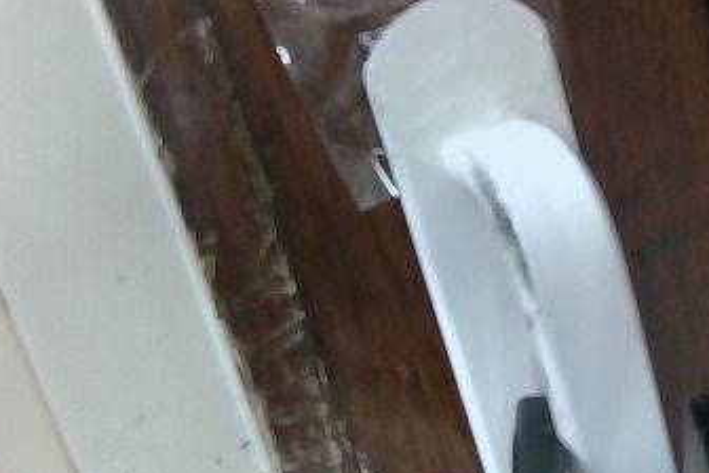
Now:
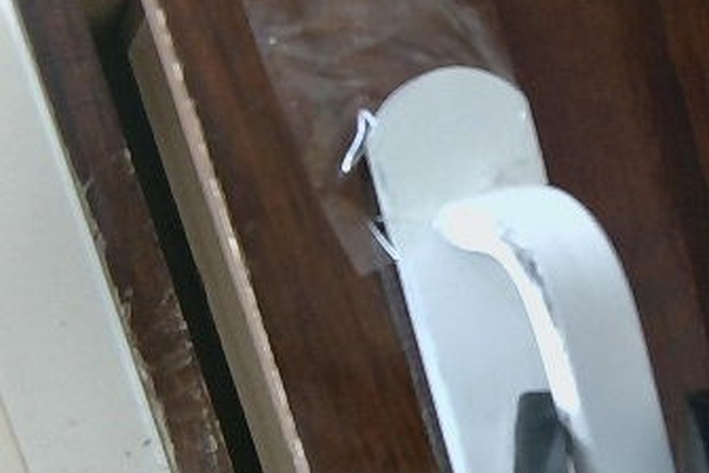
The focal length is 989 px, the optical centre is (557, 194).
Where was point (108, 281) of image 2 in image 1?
[182, 222]
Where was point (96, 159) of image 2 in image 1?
[158, 39]
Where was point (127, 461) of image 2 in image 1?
[218, 470]
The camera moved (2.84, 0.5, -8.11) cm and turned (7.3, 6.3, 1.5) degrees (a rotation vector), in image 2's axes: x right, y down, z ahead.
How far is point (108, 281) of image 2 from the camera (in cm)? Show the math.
In image 1: (182, 222)
Lens distortion: small
With the camera's turn undone = (182, 222) rotated by (-7.3, -6.3, -1.5) degrees = (48, 366)
Parallax in y = 366 - 281 = 85 px
Pixels from centre = 366 - 194 = 172 px
Depth = (focal length × move down - pixels from centre × move ahead) / parallax = (989 × 0.5 - 172 × (-8.11)) / 85 = (494.5 - (-1394.92)) / 85 = 1889.42 / 85 = 22.2 cm
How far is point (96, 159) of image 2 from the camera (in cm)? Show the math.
In image 1: (158, 39)
Lens distortion: small
With the camera's turn undone = (158, 39) rotated by (-7.3, -6.3, -1.5) degrees = (28, 174)
Parallax in x = 28 - 96 = -68 px
Pixels from centre = 28 - 557 = -529 px
Depth = (focal length × move right - pixels from centre × move ahead) / parallax = (989 × 2.84 - (-529) × (-8.11)) / (-68) = (2808.76 - 4290.19) / (-68) = -1481.43 / (-68) = 21.8 cm
